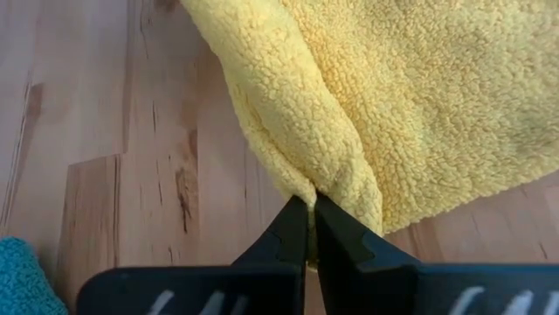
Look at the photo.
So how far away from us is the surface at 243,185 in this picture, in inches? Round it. 5 in.
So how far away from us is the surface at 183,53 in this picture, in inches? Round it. 6 in.
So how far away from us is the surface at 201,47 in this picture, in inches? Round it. 6 in.
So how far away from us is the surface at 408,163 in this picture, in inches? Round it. 4 in.
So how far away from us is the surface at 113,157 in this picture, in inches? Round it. 6 in.
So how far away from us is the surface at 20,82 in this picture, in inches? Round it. 7 in.
